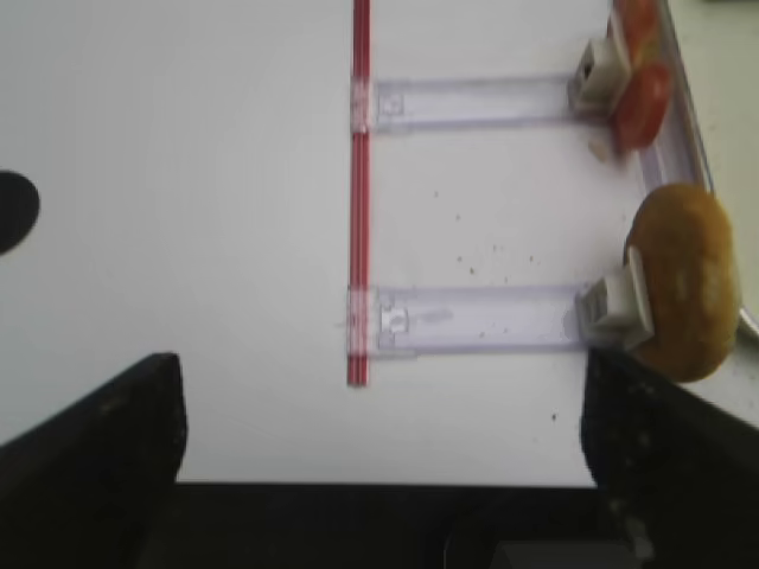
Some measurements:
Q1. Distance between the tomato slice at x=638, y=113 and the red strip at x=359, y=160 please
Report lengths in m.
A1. 0.152 m

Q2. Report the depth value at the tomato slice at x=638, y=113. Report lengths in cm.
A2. 29.7 cm

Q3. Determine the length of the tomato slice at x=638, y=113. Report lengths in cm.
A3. 4.7 cm

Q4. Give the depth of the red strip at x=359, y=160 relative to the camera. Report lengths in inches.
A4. 13.6 in

